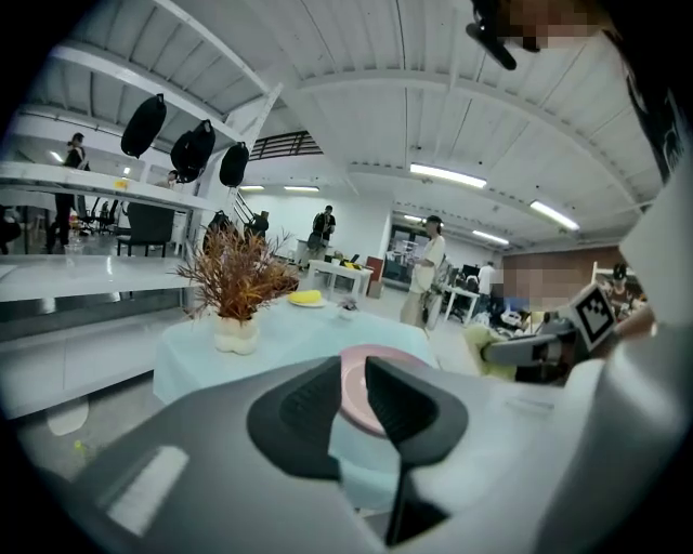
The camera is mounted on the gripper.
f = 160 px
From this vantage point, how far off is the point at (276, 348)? ~0.3 metres
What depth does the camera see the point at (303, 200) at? ~4.7 metres
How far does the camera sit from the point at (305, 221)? ~4.7 metres
